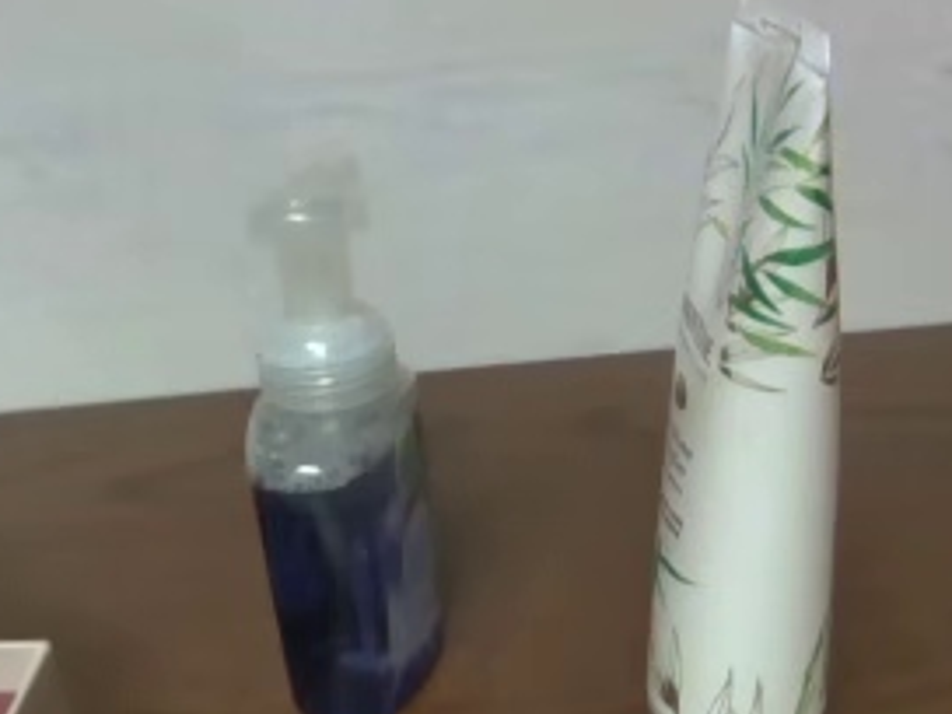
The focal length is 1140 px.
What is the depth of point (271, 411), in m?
0.333
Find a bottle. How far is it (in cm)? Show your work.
Position in the image: (337, 460)
Edge pixels: (250, 458), (417, 437)
Apparent span = sqrt((417 - 250)^2 + (458 - 437)^2) = 168 px
Actual span: about 5.1 cm
Depth = focal length * actual span / apparent span = 1140 * 5.1 / 168 = 34.6 cm
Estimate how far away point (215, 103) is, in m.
0.525
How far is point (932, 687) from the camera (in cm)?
36.0
